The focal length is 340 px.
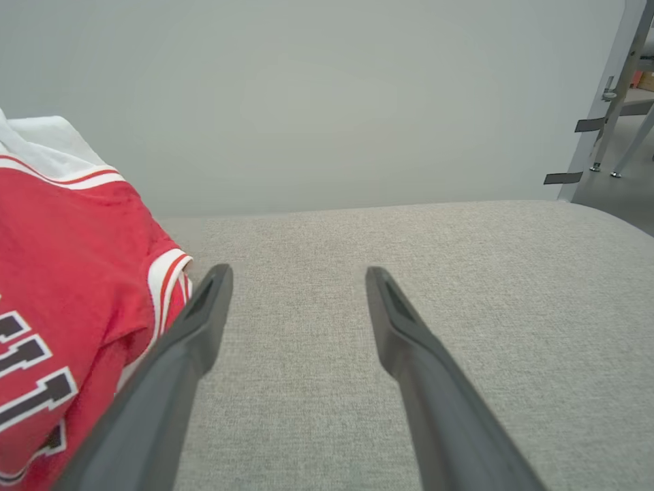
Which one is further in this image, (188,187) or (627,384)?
(188,187)

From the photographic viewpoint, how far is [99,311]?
15.6cm

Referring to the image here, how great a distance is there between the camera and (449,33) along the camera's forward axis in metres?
0.493

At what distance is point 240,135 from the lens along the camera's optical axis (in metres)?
0.555

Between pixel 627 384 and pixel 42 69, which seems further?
pixel 42 69

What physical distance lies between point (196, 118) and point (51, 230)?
1.395 ft

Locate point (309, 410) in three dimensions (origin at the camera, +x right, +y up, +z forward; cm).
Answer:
(-1.0, -9.0, 18.1)

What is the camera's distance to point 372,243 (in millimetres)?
326

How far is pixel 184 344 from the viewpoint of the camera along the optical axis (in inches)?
2.95

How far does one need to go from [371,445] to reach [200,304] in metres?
0.128

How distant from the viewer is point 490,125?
1.888 feet

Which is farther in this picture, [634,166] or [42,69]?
[634,166]

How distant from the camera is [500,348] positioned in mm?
219

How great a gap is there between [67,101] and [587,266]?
726mm

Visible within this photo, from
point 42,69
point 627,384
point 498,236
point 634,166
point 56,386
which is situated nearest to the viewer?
point 56,386

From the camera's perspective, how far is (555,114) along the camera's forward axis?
573 millimetres

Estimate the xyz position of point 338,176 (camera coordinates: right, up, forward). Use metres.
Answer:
(0.019, 0.124, 0.611)

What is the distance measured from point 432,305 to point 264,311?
0.122 meters

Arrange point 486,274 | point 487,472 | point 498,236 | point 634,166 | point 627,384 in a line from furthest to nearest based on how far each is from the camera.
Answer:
point 634,166 > point 498,236 > point 486,274 > point 627,384 > point 487,472

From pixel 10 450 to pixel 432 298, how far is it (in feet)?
0.811

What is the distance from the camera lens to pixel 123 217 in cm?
21.8

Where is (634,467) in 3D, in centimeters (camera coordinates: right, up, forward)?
(14.4, -10.4, 16.4)

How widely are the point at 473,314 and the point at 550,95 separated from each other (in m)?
0.488
